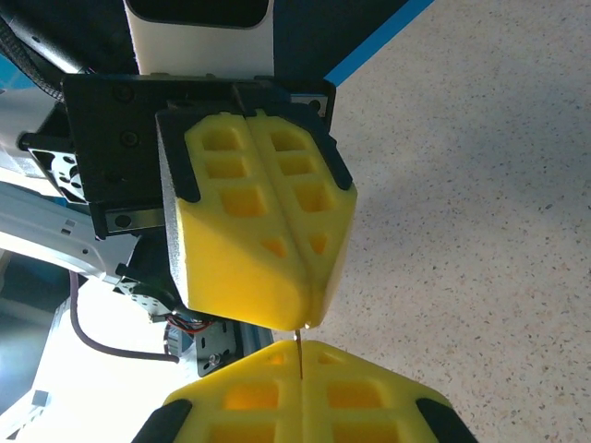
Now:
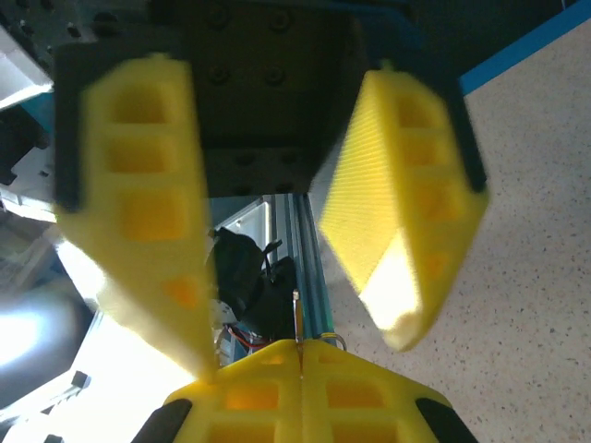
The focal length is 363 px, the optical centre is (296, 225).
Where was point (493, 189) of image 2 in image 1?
[387, 150]
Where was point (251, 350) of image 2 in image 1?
[195, 336]
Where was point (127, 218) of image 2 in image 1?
moved
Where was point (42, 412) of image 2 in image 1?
[8, 438]
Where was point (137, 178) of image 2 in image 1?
moved
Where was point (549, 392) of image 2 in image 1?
[433, 320]
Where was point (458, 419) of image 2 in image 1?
on the gripper
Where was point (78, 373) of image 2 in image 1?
[37, 392]
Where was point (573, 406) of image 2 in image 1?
[449, 327]
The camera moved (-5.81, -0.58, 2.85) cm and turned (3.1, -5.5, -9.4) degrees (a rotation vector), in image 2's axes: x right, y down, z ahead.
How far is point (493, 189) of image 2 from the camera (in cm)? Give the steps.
In image 1: (387, 150)
Lens distortion: small
Without the rotation = (387, 150) rotated by (-3.1, 5.5, 9.4) degrees = (434, 187)
Parallax in x = 434 - 493 = -59 px
Pixels from centre = 434 - 296 = 138 px
Depth = (focal length * move right - pixels from centre * move ahead) / parallax = (363 * (-5.81) - 138 * 2.85) / (-59) = (-2109.03 - 393.3) / (-59) = -2502.33 / (-59) = 42.4 cm
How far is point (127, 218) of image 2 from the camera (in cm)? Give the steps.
In image 1: it moved, so can't triangulate
Depth ≈ 6.5 cm
